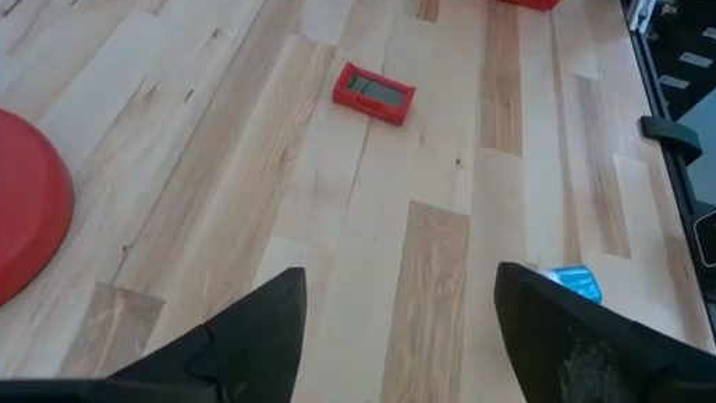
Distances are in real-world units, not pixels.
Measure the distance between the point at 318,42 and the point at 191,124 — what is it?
145 millimetres

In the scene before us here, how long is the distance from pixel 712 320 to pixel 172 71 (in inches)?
17.55

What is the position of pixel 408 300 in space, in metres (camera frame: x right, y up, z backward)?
(0.032, -0.063, -0.286)

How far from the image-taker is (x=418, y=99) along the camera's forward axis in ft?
1.285

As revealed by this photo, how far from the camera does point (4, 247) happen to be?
23.3 cm

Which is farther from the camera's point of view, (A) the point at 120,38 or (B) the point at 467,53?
(B) the point at 467,53

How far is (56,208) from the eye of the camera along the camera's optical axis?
25.9 centimetres

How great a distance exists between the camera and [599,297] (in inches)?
11.09

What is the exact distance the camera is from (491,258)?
0.315 m

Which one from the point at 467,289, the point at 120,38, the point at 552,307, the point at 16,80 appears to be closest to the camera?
the point at 552,307

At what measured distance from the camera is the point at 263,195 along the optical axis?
1.013ft

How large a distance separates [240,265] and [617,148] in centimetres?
34.6

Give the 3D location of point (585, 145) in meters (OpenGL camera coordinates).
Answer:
(0.205, 0.050, -0.400)

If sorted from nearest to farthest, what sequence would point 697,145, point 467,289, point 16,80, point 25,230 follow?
point 25,230
point 467,289
point 16,80
point 697,145

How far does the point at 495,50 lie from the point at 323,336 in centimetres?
33.8

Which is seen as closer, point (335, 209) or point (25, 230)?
point (25, 230)

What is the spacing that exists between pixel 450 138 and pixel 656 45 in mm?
475

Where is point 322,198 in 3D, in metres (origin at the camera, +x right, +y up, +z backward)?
(-0.025, 0.002, -0.317)

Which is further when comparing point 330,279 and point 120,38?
point 120,38

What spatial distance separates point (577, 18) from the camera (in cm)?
52.0

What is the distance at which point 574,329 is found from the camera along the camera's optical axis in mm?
73

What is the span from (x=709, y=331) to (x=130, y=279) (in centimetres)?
39.0

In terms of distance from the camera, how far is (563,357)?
3.02 inches
